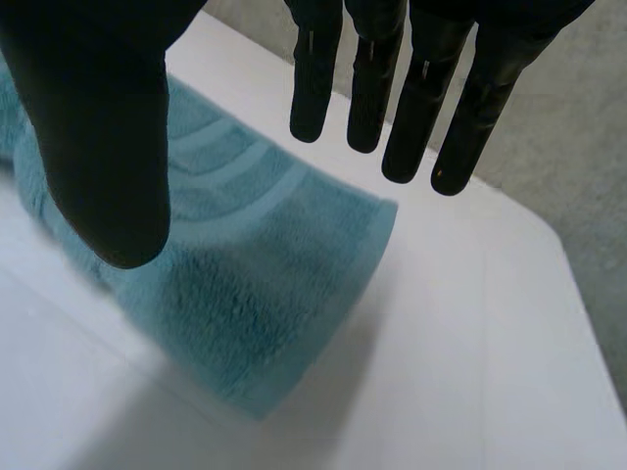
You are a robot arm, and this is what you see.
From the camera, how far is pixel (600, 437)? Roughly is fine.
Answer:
27 cm.
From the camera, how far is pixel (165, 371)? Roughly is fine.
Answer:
17 cm.
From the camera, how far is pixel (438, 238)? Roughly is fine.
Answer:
38 cm.
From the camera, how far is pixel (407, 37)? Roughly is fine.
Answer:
55 cm.
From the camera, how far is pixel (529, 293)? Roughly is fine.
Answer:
38 cm.
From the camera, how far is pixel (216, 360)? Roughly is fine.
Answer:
19 cm.
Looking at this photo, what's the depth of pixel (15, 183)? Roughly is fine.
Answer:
21 cm.
